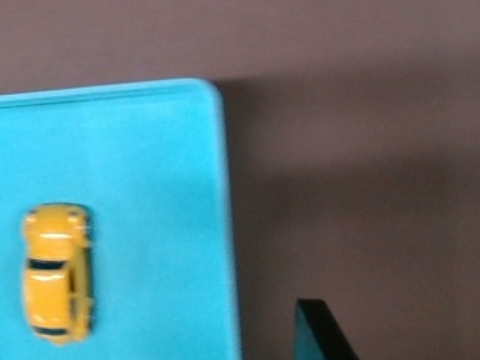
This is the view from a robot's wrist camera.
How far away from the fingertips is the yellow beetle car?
about 25.8 cm
